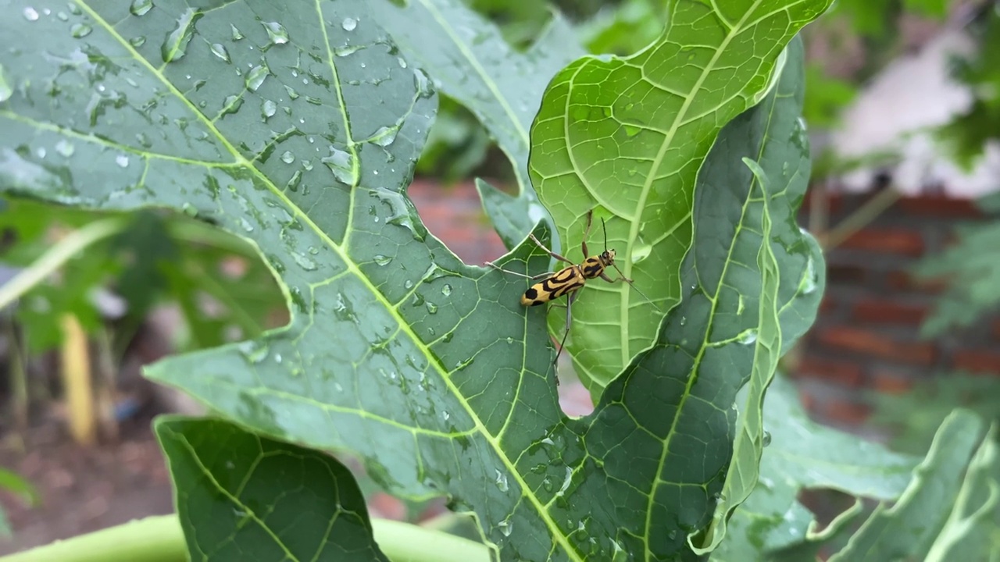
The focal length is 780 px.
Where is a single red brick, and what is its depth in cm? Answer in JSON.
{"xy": [876, 344], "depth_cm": 125.1}
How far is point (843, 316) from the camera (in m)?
1.303
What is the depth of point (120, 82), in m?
0.204
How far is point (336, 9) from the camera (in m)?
0.227
